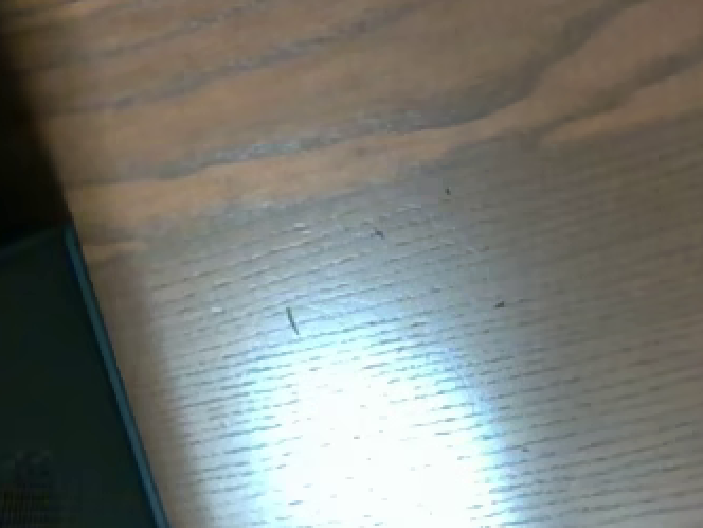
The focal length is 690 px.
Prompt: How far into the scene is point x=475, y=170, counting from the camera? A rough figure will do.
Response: 0.22 m

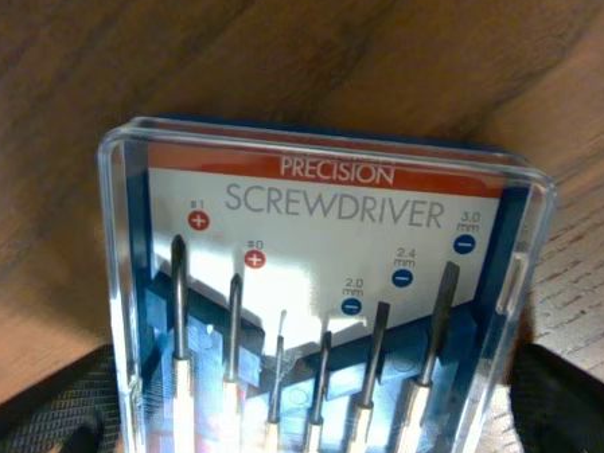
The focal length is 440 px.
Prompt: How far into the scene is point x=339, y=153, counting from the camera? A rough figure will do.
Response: 0.07 m

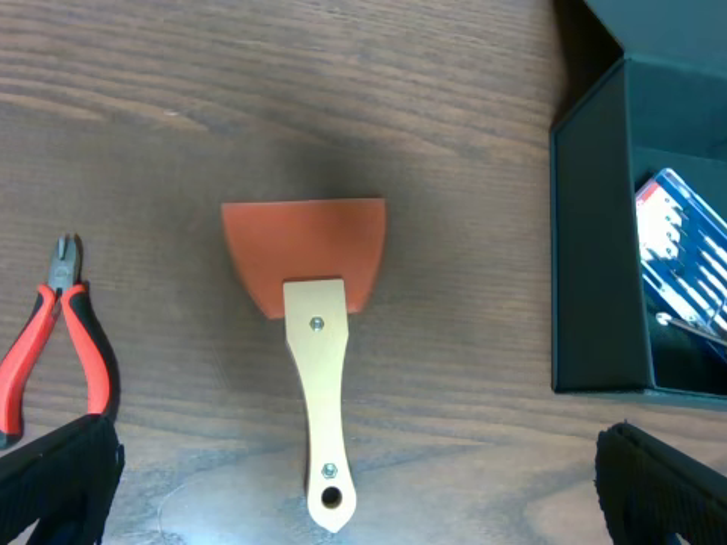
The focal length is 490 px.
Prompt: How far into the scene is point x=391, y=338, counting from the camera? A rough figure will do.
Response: 0.29 m

